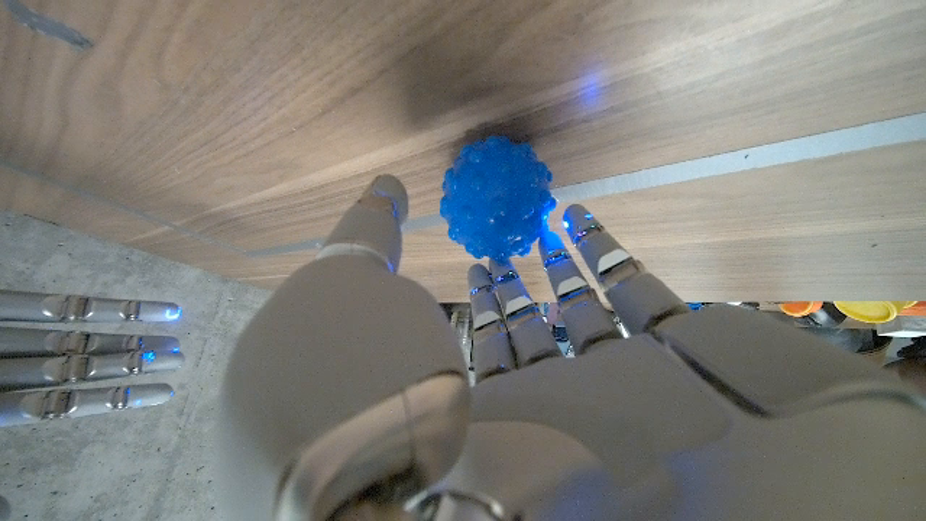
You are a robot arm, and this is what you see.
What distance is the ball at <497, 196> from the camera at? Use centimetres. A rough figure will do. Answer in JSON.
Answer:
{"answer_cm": 17}
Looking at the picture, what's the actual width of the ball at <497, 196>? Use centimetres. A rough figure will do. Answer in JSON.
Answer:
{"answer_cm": 6}
